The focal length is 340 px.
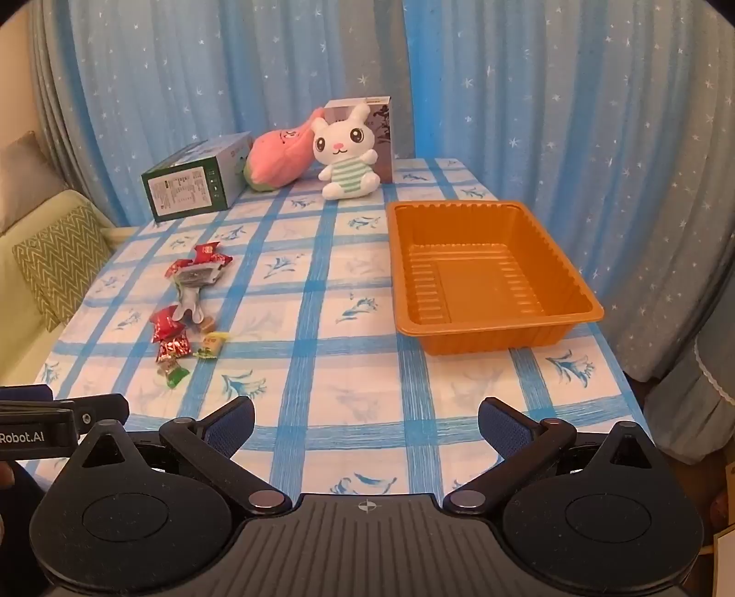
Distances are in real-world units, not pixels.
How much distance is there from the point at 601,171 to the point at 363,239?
0.77 meters

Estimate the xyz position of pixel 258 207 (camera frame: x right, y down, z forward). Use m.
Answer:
(-0.228, -0.236, 0.680)

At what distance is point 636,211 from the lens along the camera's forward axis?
779 millimetres

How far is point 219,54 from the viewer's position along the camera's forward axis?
737 mm

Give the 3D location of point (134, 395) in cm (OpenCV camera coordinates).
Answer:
(-28.0, 9.3, 34.0)

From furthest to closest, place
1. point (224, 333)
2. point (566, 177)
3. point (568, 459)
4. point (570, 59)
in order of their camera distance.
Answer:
point (566, 177), point (570, 59), point (224, 333), point (568, 459)

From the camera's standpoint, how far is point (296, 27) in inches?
26.91

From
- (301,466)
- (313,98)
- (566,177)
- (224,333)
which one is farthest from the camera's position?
(313,98)

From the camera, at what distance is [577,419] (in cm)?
28.2

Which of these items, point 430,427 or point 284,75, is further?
point 284,75

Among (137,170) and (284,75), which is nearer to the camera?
(284,75)

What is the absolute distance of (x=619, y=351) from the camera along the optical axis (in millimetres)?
1131

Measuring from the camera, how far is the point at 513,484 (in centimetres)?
6.0

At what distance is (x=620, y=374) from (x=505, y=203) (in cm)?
30.8

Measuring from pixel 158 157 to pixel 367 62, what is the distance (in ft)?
2.92

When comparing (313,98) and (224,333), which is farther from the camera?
(313,98)

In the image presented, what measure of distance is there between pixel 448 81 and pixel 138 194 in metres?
1.29

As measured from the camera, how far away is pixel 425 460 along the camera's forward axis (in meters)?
0.28

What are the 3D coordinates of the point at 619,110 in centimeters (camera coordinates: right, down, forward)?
(68.3, -56.2, 60.9)

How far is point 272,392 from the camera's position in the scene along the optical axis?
34.0 cm

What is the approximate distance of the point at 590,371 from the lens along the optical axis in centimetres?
31.9

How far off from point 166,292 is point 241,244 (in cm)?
15.6

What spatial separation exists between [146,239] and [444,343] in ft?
2.20
